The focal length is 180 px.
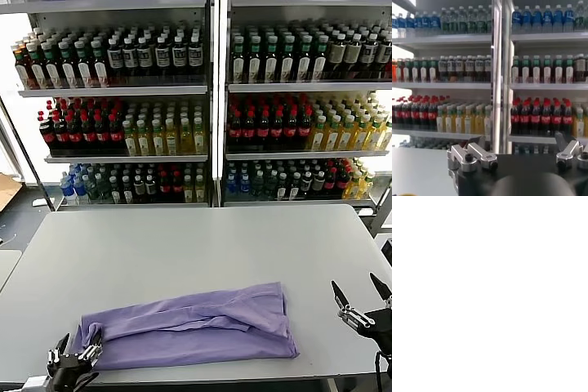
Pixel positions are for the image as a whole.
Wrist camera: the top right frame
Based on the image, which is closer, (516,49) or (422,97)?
(516,49)

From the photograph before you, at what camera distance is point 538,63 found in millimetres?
1179

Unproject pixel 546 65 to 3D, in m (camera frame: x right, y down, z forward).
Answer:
(0.383, -0.219, 1.163)

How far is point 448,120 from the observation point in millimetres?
1337

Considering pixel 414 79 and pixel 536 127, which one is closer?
pixel 536 127

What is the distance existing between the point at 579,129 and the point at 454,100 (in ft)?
3.378

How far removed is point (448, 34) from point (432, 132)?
729 millimetres

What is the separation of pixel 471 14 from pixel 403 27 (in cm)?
56.8

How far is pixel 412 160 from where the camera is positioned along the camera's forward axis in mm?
682

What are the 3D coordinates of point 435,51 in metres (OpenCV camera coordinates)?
(-0.496, -0.426, 1.734)

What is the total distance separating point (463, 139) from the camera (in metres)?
1.463

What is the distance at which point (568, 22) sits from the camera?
114.2 cm

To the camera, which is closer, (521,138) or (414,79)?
(521,138)

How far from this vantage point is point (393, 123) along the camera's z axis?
148.8cm

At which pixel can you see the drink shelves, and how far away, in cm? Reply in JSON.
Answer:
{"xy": [557, 69], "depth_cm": 112.8}

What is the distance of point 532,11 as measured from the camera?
126.0cm

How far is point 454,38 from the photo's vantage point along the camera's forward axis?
1.347 metres

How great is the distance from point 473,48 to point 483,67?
32.7cm
